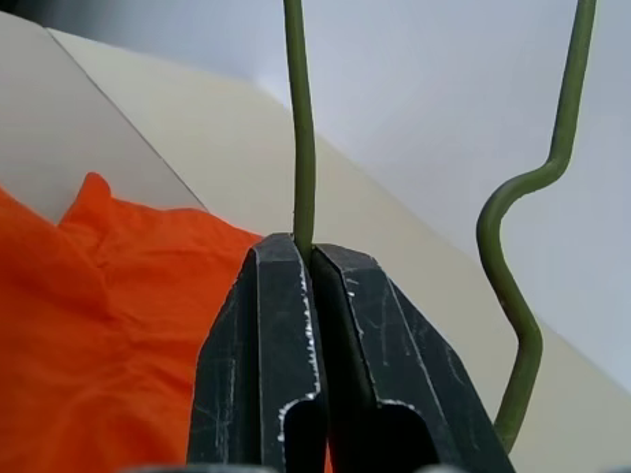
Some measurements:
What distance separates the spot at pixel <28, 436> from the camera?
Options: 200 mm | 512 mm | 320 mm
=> 200 mm
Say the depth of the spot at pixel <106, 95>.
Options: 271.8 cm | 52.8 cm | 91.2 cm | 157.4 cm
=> 52.8 cm
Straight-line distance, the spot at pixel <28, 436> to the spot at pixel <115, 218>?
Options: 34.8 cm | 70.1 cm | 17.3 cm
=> 17.3 cm
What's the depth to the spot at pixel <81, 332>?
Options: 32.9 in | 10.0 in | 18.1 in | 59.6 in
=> 10.0 in
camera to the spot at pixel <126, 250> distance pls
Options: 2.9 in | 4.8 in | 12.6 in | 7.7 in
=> 12.6 in
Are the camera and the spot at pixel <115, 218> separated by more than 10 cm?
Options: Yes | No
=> Yes
